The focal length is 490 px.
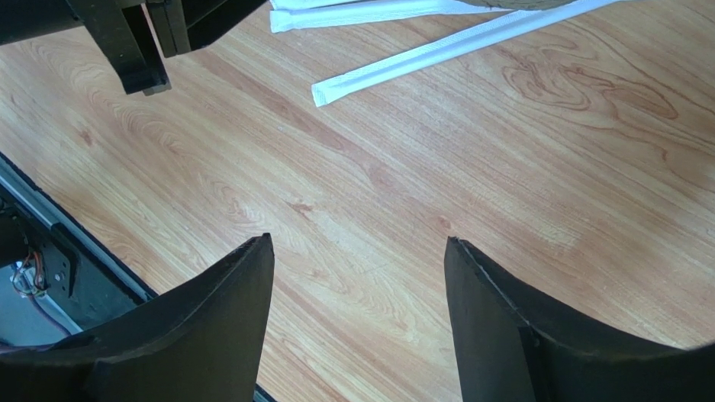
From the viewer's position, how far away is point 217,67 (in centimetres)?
36.1

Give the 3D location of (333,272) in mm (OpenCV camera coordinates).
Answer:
(-17, 53, 369)

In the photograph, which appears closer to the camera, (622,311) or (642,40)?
(642,40)

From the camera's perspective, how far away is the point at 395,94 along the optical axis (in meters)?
0.294

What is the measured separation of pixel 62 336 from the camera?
0.665 metres

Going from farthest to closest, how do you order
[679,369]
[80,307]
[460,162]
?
[80,307]
[460,162]
[679,369]

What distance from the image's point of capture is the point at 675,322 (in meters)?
0.254

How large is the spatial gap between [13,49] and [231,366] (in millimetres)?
550

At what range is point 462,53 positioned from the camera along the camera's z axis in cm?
26.3

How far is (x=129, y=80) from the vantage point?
172 mm

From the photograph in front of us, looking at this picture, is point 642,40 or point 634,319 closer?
point 642,40

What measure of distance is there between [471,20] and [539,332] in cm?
21.6

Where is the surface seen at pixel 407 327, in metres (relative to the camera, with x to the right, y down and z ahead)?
(0.036, 0.089, 0.350)

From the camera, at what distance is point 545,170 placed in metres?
0.263

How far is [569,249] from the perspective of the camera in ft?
0.888

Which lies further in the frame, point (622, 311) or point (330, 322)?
point (330, 322)

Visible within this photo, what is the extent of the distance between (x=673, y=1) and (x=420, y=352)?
25.7cm

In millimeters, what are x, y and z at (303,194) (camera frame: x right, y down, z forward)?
(-39, -5, 358)

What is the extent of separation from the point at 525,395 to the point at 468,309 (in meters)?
0.040

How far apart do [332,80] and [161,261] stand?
0.924 ft

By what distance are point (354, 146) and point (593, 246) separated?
153 millimetres

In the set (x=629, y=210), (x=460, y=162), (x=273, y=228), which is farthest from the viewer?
(x=273, y=228)

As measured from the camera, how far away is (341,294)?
1.221 feet
